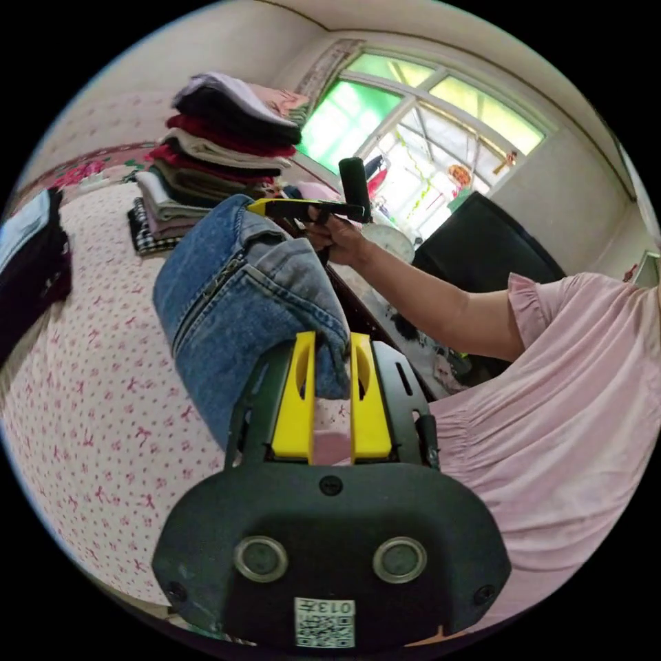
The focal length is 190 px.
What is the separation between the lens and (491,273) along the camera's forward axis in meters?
0.794

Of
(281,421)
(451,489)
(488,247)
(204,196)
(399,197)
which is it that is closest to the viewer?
(451,489)

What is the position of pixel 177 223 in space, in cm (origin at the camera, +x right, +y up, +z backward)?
(-44.2, 31.8, -38.9)

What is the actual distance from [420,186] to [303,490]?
4.453 metres

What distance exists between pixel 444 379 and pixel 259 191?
1051 mm

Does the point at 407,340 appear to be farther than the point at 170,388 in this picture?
Yes

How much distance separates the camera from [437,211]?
2866 mm

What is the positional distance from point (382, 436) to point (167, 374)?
1.372 ft

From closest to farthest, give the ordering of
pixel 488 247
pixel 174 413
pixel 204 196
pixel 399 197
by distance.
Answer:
pixel 174 413 → pixel 204 196 → pixel 488 247 → pixel 399 197

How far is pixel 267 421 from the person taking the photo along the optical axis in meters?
0.069

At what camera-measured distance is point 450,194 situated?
8.306ft

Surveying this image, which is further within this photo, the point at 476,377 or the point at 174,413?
the point at 476,377

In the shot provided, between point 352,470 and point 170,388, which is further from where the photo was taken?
point 170,388

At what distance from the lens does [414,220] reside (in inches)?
127.99

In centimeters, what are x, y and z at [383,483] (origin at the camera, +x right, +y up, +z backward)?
(1.5, -4.3, -4.5)

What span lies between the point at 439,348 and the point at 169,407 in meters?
1.038

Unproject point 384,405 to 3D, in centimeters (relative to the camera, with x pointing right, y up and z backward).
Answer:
(2.1, -2.9, -7.6)

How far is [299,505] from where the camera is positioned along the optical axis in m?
0.040

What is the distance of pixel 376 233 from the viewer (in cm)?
108.7

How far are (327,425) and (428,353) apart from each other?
2.111ft

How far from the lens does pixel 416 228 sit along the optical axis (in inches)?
128.90

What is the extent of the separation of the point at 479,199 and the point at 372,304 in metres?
0.894

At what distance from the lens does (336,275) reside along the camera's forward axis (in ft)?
2.571
